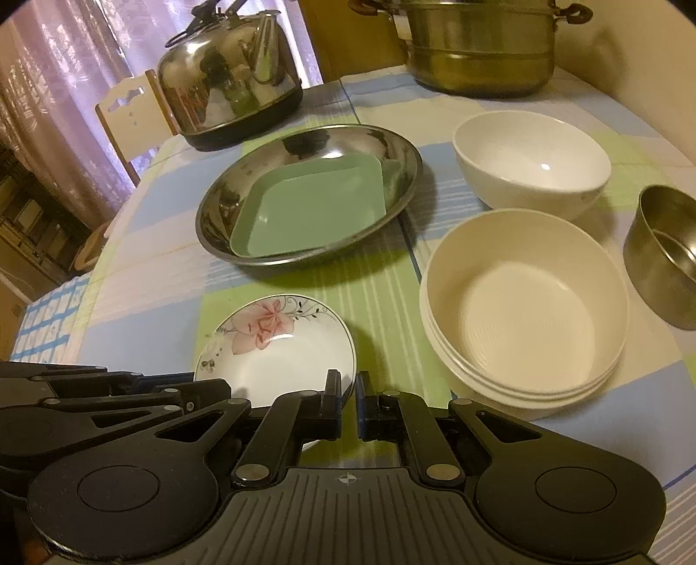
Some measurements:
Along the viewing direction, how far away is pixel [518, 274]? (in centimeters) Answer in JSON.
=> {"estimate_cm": 20.3}
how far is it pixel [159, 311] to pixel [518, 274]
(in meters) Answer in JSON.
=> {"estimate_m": 0.300}
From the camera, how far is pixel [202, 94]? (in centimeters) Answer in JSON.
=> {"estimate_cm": 37.2}
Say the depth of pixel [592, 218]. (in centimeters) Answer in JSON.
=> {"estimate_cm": 21.3}
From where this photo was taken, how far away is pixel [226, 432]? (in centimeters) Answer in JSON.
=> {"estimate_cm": 7.1}
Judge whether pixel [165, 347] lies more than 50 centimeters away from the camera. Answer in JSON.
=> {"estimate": false}
